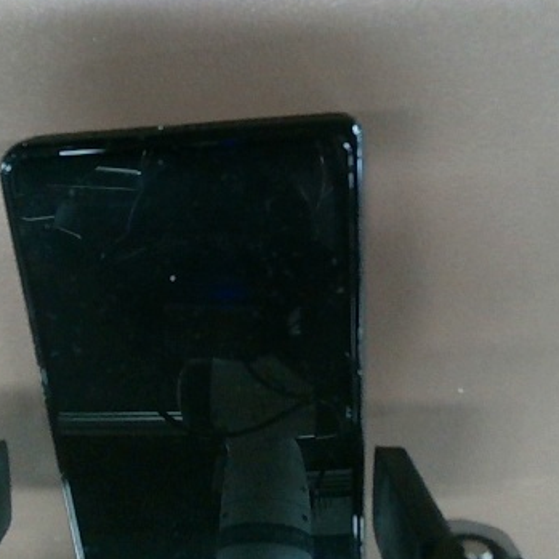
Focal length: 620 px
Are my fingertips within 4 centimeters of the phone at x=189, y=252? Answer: no
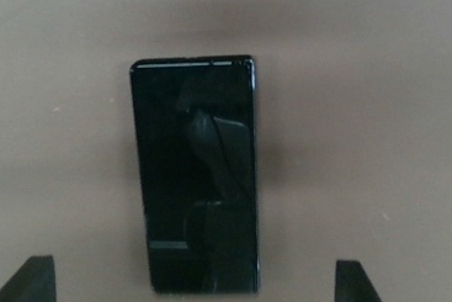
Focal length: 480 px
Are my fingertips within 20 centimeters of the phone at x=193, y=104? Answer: yes
